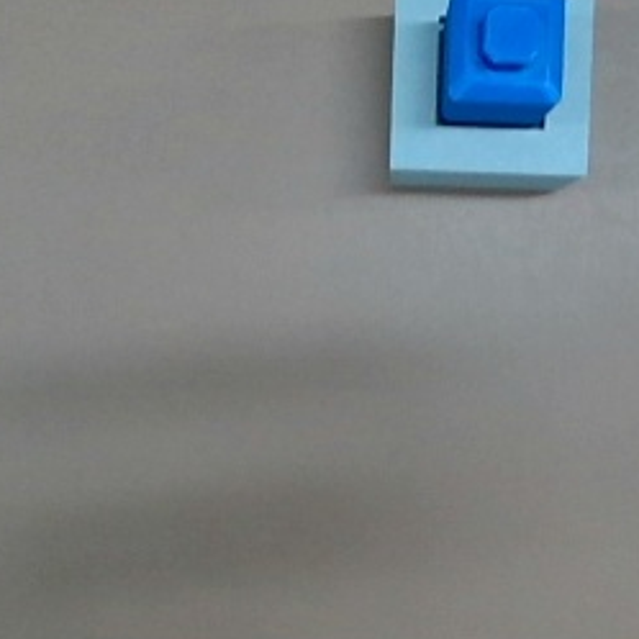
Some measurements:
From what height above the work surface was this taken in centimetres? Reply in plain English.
The camera is at 52.2cm.
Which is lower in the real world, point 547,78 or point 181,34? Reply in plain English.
Point 181,34 is lower.
